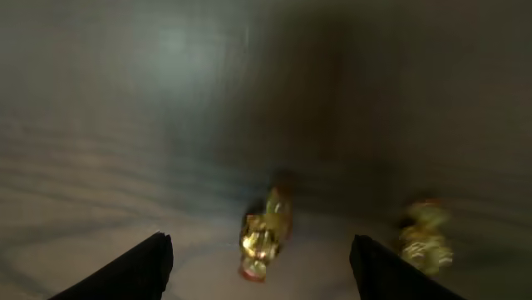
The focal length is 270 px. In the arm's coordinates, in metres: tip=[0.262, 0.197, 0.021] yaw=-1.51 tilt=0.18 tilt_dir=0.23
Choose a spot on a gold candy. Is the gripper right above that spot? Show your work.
Gold candy: pixel (264, 232)
Going straight down, the gripper lands at: (269, 188)
Error right in the picture ~ -0.002 m
Error up in the picture ~ -0.017 m
Picture right, in the arm's axes = (cos(yaw), sin(yaw)) = (cos(-1.51), sin(-1.51)) = (0.061, -0.998)
Picture up, in the arm's axes = (-sin(yaw), cos(yaw)) = (0.998, 0.061)
Move = error right * picture right + error up * picture up = -0.002 * (0.061, -0.998) + (-0.017) * (0.998, 0.061) = (-0.017, 0.001) m
Target = tip + move = (0.262, 0.197) + (-0.017, 0.001) = (0.245, 0.198) m
Distance to move = sqrt((-0.017)**2 + 0.001**2) = 0.017 m
Lined up (within 0.02 m)? 0.017 < 0.02, so yes
